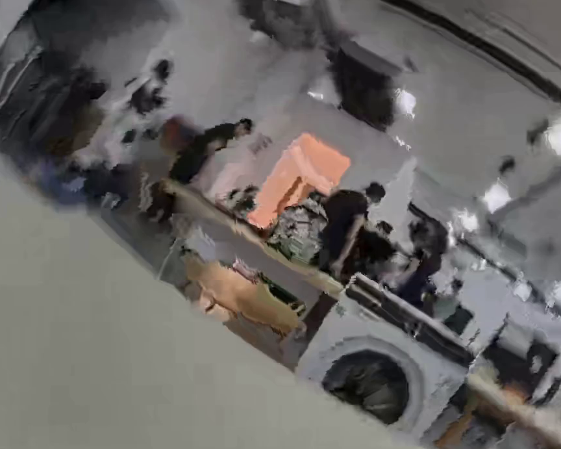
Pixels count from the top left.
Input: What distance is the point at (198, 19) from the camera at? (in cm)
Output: approx. 496.1 cm
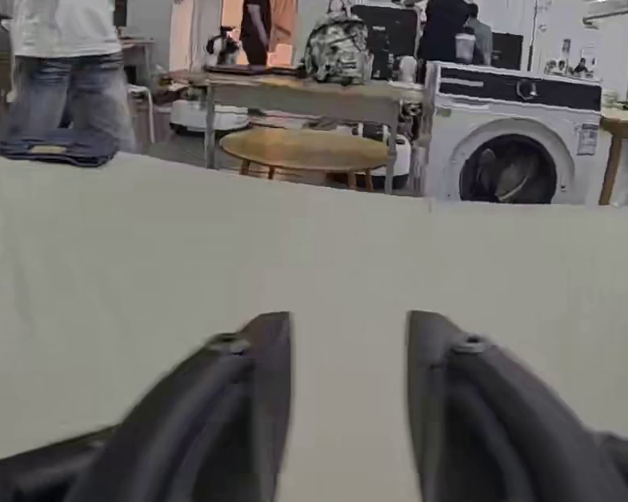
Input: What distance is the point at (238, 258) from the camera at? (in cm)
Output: approx. 64.9 cm
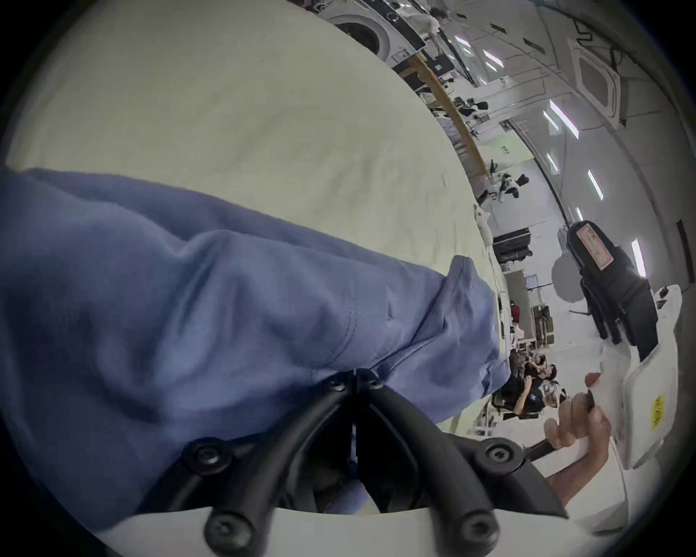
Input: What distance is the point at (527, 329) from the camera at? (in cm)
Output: approx. 235.1 cm
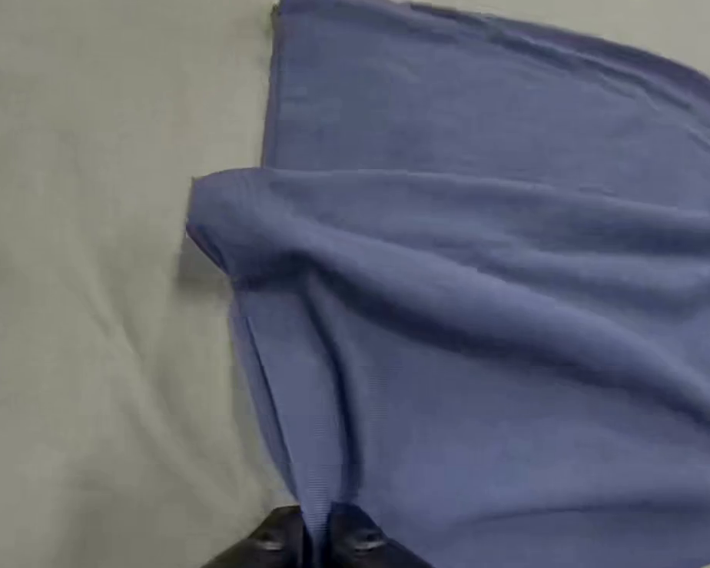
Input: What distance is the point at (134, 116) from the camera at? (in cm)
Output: approx. 19.2 cm
